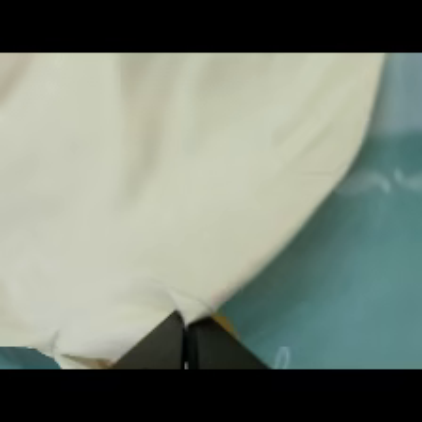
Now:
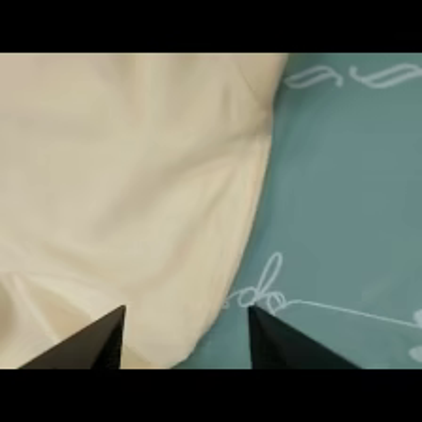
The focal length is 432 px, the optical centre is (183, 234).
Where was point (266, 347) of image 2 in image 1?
on the gripper
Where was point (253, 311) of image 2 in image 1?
on the gripper
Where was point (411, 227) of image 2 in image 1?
[404, 300]
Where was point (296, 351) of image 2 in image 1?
on the gripper
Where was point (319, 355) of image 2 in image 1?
on the gripper
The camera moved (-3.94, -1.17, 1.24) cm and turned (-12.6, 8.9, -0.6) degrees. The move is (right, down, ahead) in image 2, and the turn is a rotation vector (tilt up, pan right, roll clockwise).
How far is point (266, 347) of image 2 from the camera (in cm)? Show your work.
In image 1: it moves with the camera, so can't triangulate
Estimated depth ≈ 16.7 cm
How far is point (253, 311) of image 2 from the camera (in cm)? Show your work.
In image 1: it moves with the camera, so can't triangulate
Estimated depth ≈ 18.9 cm
